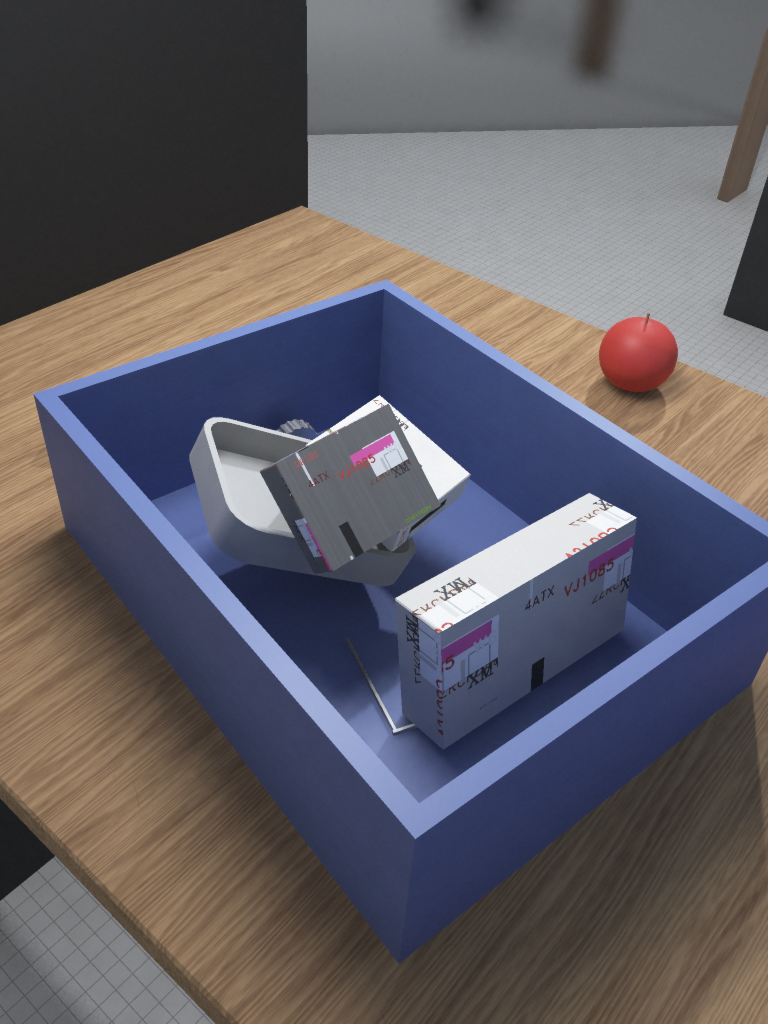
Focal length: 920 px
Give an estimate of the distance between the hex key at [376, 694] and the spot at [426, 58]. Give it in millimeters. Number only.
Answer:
3648
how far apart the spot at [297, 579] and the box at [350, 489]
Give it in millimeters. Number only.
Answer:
138
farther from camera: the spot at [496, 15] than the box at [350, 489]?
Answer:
Yep
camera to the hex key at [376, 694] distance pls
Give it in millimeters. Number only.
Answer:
582
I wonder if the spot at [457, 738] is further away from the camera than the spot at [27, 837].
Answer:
Nope
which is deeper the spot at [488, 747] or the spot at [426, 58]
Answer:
spot at [426, 58]
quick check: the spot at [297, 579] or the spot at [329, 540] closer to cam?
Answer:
spot at [329, 540]
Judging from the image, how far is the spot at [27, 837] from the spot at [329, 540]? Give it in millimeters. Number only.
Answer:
1022
